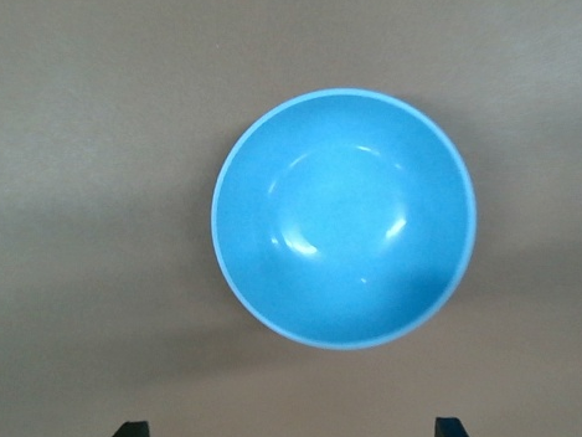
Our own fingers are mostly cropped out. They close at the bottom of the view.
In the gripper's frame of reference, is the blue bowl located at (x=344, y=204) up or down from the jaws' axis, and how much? Up: 7.7 centimeters.
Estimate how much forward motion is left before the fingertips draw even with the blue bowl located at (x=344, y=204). 12.9 centimeters.
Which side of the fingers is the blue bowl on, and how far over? Right: 2.1 centimeters.
